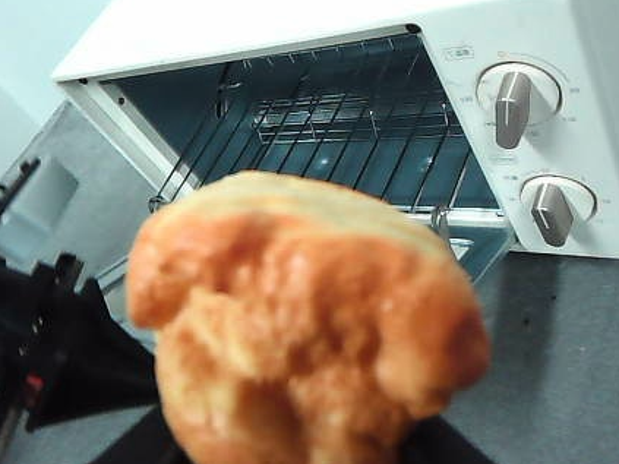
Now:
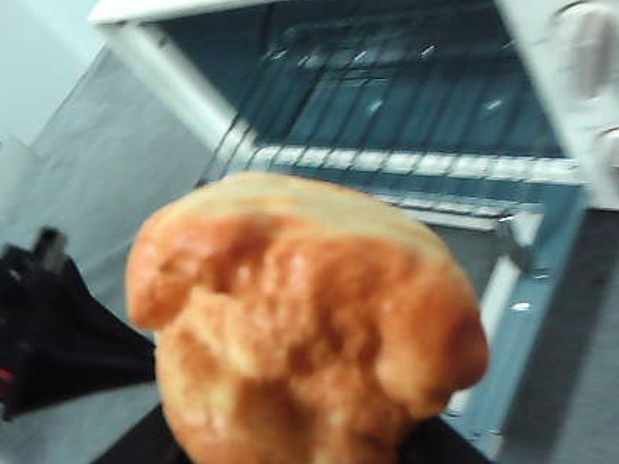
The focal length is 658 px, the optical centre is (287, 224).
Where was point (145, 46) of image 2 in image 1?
[103, 103]
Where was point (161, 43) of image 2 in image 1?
[119, 100]
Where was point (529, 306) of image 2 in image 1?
hidden
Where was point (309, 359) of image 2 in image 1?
moved
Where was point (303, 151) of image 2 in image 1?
hidden
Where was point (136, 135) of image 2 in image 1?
[86, 192]
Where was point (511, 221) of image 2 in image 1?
hidden
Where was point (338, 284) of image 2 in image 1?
moved
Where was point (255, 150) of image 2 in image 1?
hidden
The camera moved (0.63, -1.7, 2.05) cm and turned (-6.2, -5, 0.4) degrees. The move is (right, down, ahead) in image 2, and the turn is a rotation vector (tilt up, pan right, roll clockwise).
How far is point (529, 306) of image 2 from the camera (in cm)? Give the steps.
Same point in image 1: hidden, so can't triangulate
Depth ≈ 34.5 cm
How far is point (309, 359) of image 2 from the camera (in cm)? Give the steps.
Same point in image 1: it moved, so can't triangulate
Depth ≈ 8.0 cm
